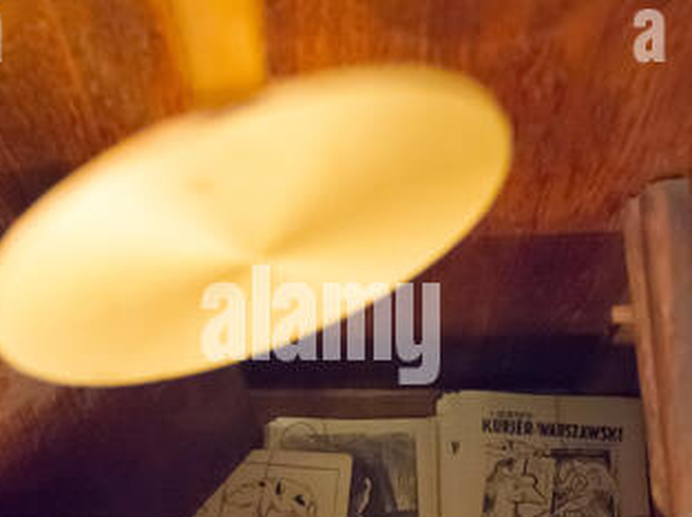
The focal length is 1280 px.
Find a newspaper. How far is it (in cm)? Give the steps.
Pixel: (542, 460)
Edge pixels: (441, 454), (644, 467)
Size in pixels = √((644 − 441)² + (467 − 454)²) = 203 px
True size ≈ 27.6 cm
Distance = focal length × true size / size in pixels = 1280 × 27.6 / 203 = 174.0 cm
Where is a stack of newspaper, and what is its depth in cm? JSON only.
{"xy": [447, 467], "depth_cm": 173.1}
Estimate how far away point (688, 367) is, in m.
1.32
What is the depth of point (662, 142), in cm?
137.3
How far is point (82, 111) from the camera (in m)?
1.38
